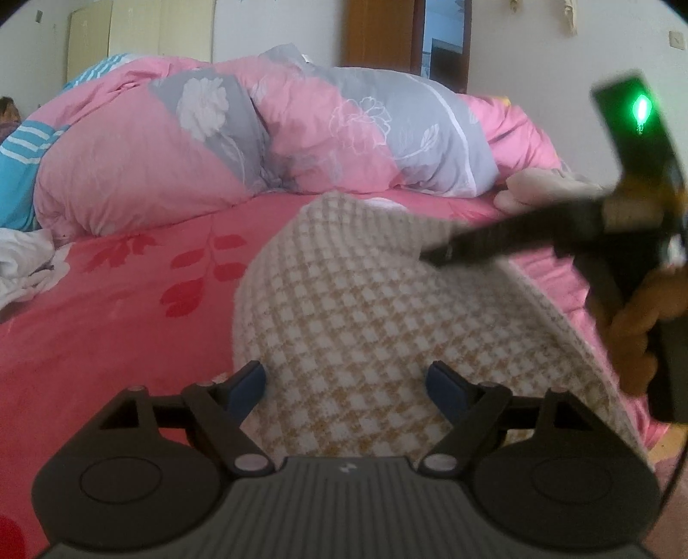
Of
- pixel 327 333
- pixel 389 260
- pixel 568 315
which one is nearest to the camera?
pixel 327 333

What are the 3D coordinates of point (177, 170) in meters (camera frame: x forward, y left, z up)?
(0.441, 0.272, 0.202)

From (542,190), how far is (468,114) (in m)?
0.220

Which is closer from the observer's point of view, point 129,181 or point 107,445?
point 107,445

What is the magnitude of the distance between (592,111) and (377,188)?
1365 millimetres

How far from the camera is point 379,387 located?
5.62 inches

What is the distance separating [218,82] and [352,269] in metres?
0.487

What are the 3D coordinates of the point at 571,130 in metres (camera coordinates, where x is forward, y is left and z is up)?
(1.168, -1.145, 0.838)

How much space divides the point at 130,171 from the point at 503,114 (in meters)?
0.826

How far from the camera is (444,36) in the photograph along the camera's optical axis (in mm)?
1911

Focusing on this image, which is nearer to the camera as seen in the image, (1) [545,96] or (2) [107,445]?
(2) [107,445]

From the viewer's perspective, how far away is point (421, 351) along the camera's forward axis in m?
0.161

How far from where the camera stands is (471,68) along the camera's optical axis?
1680 millimetres

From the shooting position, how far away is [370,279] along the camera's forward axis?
196 millimetres

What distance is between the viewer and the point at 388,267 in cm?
20.7

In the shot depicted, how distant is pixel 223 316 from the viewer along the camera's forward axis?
299 mm

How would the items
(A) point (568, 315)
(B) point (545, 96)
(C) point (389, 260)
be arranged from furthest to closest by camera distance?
(B) point (545, 96), (A) point (568, 315), (C) point (389, 260)

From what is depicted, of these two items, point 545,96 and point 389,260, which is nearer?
point 389,260

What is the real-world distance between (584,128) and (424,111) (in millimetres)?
1260

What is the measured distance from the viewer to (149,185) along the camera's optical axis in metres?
0.420

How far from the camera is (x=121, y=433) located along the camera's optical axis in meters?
0.061

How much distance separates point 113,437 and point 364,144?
565 mm

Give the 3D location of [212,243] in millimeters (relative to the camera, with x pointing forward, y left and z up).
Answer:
(437, 195, 76)
